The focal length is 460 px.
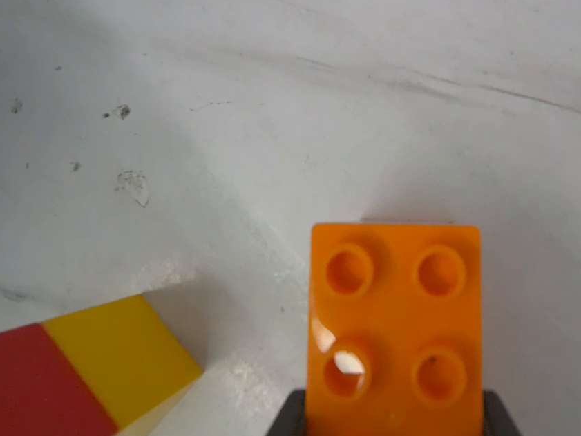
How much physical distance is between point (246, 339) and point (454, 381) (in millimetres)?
85

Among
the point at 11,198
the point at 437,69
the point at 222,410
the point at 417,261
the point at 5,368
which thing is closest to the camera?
the point at 417,261

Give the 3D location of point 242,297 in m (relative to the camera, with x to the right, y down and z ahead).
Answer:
(-0.013, 0.022, 0.153)

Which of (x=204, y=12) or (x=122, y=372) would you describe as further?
(x=204, y=12)

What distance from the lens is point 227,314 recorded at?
6.09 inches

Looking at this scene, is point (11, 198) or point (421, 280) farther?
point (11, 198)

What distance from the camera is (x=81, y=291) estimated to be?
16.9 centimetres

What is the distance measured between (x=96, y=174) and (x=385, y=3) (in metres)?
0.11

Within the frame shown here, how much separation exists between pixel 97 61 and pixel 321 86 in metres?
0.08

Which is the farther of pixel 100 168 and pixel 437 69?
pixel 100 168

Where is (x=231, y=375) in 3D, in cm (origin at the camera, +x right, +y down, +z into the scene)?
(-1.6, 4.4, 15.5)

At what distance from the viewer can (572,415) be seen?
12.4cm

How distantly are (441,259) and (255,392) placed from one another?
9.1 cm

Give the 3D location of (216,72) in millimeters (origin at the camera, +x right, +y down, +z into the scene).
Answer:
(-23, -45, 156)

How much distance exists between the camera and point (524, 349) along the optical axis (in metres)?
0.13

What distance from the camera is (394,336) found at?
80mm

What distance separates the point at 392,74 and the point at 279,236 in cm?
5.9

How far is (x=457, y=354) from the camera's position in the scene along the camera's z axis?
76mm

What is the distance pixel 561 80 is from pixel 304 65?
0.263ft

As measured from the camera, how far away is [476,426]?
78mm

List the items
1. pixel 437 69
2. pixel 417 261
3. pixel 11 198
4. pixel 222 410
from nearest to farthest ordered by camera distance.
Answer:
pixel 417 261, pixel 437 69, pixel 222 410, pixel 11 198

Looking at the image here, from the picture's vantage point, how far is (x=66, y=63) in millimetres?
172

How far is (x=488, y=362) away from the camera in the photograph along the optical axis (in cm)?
13.1
